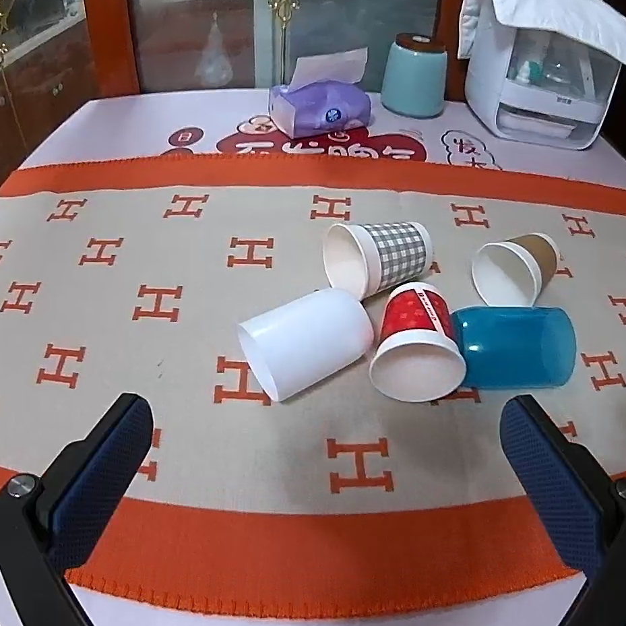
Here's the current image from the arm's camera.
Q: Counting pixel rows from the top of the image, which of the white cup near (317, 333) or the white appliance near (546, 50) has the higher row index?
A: The white cup.
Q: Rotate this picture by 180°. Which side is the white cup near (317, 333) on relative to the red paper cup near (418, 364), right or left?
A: Right.
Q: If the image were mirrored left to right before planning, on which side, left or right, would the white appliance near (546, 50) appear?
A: Left.
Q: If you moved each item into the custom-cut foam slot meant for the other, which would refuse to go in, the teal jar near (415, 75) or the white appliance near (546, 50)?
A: The white appliance.
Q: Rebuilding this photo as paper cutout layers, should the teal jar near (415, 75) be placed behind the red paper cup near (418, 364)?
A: Yes.
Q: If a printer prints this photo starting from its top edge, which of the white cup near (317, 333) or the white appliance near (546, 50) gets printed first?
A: The white appliance.
